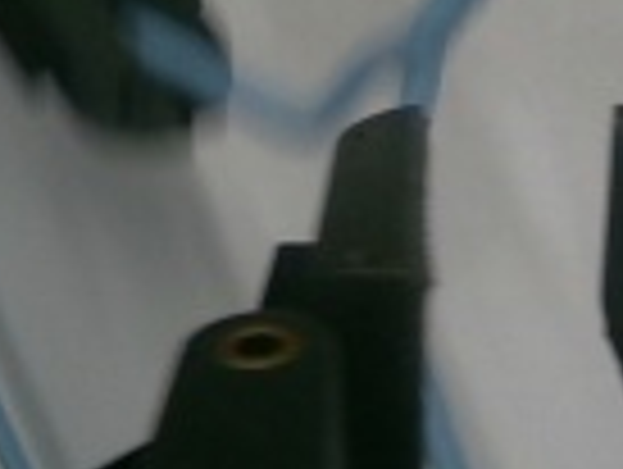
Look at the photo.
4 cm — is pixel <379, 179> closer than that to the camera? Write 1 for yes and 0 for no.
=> 0
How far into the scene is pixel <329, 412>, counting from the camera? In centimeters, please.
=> The camera is 7 cm from pixel <329, 412>.
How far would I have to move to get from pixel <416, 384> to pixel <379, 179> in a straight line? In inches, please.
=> 1 in or so.
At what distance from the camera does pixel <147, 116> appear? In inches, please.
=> Around 6 in.
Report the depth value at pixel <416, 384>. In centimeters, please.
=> It's about 8 cm away.
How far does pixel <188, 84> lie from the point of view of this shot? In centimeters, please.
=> Roughly 15 cm.
